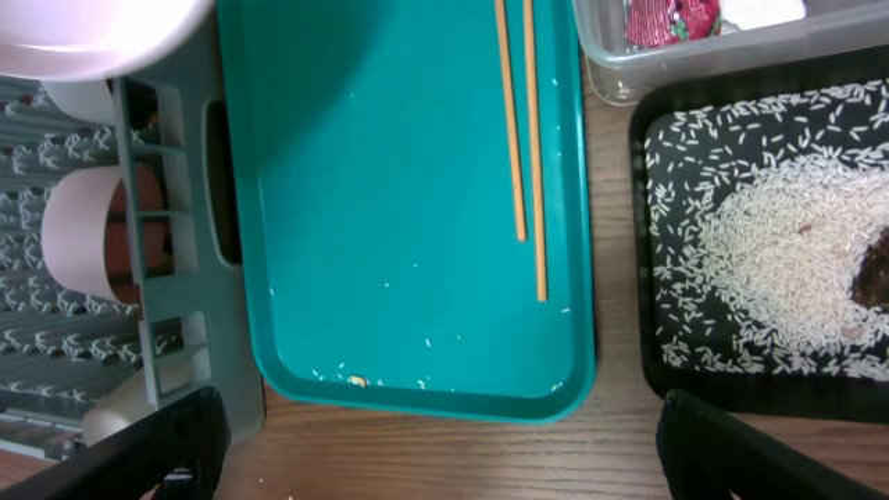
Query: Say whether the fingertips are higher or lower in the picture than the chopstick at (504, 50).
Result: The fingertips are lower in the picture.
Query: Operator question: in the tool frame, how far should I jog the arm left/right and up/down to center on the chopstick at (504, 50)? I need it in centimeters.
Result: Shift 4.3 cm right and 6.6 cm up.
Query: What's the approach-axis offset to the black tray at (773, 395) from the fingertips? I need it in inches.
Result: 5.4 in more.
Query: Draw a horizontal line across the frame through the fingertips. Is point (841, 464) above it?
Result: No.
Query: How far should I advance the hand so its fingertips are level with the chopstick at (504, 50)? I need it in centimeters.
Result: 27.2 cm ahead.
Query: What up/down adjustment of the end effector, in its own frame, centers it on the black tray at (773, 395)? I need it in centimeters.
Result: Shift 12.2 cm down.
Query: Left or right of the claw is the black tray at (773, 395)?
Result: Confirmed: right.
